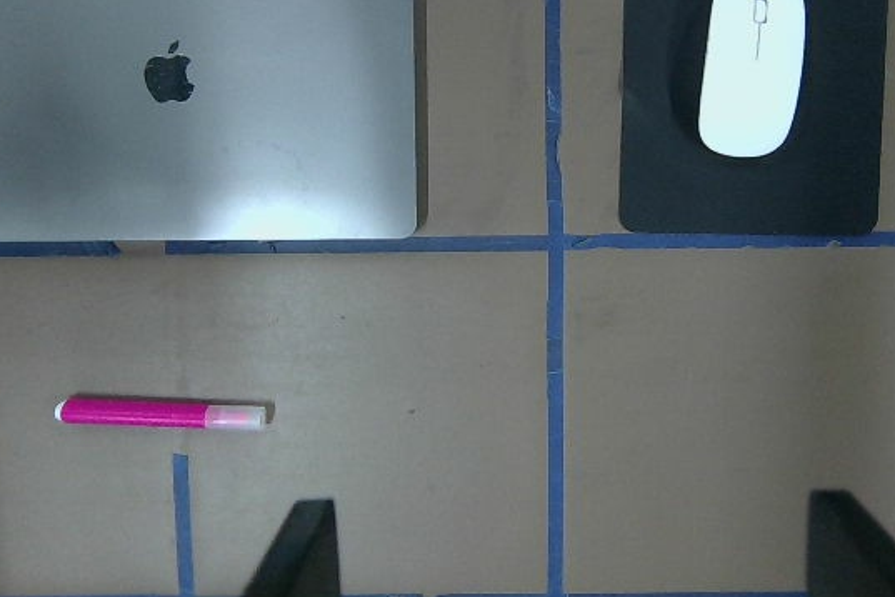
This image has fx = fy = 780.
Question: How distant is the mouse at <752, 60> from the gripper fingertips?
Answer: 371 mm

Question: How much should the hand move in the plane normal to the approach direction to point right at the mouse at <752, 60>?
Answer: right by 133 mm, up by 127 mm

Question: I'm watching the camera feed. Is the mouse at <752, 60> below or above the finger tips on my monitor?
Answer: above

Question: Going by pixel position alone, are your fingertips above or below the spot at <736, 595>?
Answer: above

